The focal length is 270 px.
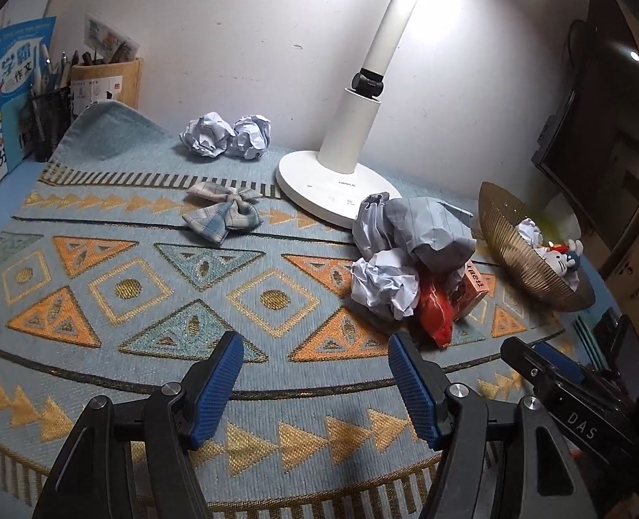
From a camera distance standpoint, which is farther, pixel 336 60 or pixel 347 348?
pixel 336 60

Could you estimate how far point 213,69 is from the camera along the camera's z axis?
10.19 inches

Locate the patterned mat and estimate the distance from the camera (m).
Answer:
[140, 289], 0.145 m

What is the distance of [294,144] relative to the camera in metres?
0.356

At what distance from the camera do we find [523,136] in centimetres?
38.5

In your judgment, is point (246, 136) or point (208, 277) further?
point (246, 136)

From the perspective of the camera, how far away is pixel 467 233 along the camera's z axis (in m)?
0.170

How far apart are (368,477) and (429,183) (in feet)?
1.477

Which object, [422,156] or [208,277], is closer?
[208,277]

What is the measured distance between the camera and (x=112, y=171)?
0.218m

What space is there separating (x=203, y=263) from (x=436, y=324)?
166 mm

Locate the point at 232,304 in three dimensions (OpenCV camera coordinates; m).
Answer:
(-0.055, 0.028, 0.163)

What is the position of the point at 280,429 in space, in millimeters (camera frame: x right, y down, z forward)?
(-19, 86, 117)

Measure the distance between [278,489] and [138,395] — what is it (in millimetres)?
84

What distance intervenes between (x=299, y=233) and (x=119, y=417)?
0.199 m

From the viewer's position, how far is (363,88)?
10.08 inches

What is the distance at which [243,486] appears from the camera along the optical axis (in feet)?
0.291

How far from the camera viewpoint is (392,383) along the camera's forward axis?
6.14 inches
